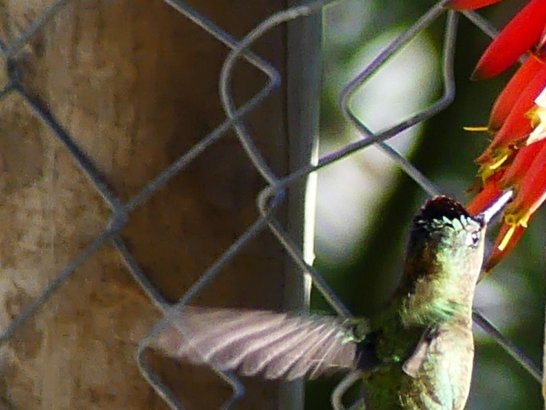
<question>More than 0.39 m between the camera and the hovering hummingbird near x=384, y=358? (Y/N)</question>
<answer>Y.</answer>
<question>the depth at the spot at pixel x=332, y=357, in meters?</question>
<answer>Around 0.526 m.</answer>
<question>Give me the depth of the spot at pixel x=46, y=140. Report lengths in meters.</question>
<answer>Around 0.543 m.</answer>
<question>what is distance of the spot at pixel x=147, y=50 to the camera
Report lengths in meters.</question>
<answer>Around 0.523 m.</answer>
